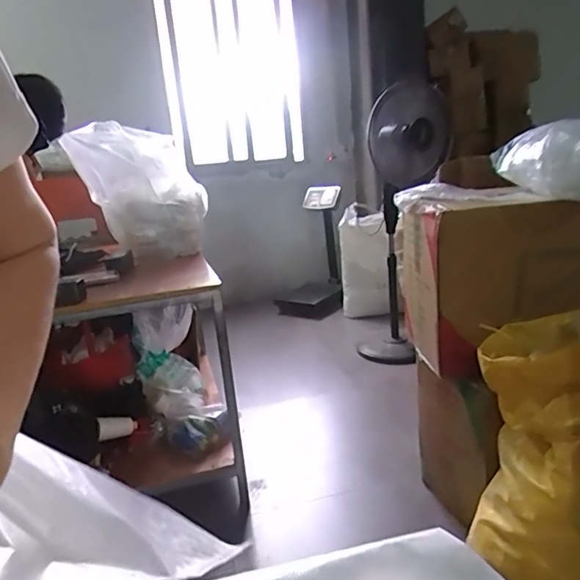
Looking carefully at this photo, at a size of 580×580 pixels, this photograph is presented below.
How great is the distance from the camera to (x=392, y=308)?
2.60 metres

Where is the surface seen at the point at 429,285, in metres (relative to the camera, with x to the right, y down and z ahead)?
(0.331, -0.011, 1.205)

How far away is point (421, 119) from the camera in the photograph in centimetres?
202.8

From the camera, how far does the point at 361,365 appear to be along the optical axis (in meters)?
2.30

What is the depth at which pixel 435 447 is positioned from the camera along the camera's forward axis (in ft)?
4.61

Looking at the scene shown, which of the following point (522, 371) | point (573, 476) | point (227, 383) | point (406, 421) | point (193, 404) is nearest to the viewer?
point (573, 476)

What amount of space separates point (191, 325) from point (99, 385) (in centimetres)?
57.0

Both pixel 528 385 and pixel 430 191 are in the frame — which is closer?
pixel 528 385

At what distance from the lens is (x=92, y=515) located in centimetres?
51.2

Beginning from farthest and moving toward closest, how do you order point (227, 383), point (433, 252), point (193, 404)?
1. point (193, 404)
2. point (227, 383)
3. point (433, 252)

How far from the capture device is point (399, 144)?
7.070ft

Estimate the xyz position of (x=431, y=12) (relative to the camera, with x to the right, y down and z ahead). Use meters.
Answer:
(0.626, -1.227, 2.239)

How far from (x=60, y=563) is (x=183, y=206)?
1341 mm

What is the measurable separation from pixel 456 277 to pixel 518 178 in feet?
0.92

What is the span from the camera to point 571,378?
846mm

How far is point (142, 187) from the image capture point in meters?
1.64

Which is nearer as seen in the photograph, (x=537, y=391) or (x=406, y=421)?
(x=537, y=391)

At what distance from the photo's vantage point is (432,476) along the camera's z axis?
1438 mm

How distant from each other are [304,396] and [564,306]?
49.46 inches

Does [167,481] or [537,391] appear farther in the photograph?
[167,481]

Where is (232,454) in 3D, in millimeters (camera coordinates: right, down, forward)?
(-161, 461, 1414)

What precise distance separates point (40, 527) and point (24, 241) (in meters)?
0.28

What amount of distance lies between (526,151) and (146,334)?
4.158 feet
